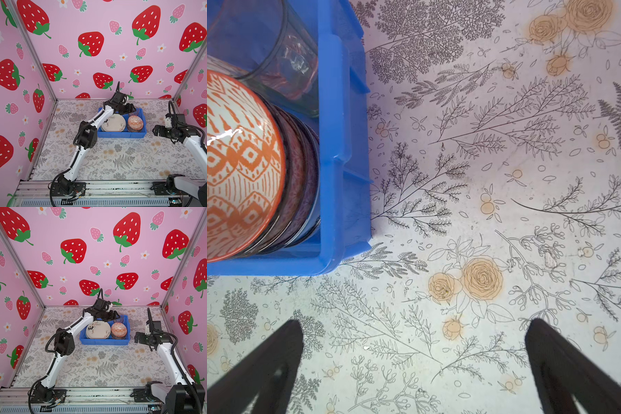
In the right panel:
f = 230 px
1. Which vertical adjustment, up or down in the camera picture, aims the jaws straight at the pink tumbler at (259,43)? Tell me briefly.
Go up to aim at the pink tumbler at (259,43).
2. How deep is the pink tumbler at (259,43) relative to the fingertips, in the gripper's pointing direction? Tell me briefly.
The pink tumbler at (259,43): 15.1 cm.
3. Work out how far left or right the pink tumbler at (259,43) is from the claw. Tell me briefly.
I'd say 11.7 cm to the left.
